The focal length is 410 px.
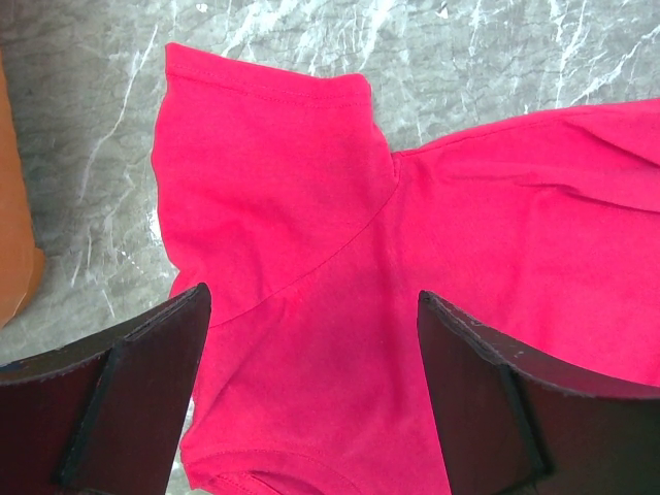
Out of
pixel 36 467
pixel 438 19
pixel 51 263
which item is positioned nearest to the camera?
pixel 36 467

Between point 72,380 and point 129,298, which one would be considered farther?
point 129,298

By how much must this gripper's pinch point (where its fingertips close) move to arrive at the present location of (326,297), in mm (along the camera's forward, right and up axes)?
(134, 4, -15)

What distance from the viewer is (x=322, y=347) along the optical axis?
28.2 cm

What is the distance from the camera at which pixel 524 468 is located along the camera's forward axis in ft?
0.23

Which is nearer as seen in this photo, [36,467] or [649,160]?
[36,467]

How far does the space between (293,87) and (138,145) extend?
0.11m

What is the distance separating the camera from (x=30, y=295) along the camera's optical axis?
0.817 ft

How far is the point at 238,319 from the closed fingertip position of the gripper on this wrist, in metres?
0.13

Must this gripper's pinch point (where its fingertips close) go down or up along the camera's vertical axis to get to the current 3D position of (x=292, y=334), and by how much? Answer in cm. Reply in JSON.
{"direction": "down", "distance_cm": 4.1}

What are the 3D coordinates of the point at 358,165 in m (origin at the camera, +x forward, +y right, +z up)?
(0.283, 0.021, 0.059)

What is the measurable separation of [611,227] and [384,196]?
186mm

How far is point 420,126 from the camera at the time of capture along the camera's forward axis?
0.30 meters

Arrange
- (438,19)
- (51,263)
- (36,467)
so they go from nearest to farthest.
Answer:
1. (36,467)
2. (51,263)
3. (438,19)

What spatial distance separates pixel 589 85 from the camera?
0.32 m

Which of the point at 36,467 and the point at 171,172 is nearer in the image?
the point at 36,467

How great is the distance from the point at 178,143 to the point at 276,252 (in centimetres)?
9.8

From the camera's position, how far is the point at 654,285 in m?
0.32

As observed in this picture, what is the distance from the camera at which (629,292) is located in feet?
1.03

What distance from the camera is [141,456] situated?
98mm

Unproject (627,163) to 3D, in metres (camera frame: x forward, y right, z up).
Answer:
(0.315, 0.236, 0.068)

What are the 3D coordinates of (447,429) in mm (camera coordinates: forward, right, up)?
(113, 33, -50)

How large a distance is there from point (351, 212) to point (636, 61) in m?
0.27

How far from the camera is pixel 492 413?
81 millimetres

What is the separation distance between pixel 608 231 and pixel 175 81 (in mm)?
341

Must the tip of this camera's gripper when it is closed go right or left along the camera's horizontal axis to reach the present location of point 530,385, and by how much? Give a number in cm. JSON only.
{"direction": "right", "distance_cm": 4.0}

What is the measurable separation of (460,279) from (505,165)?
9.2 centimetres
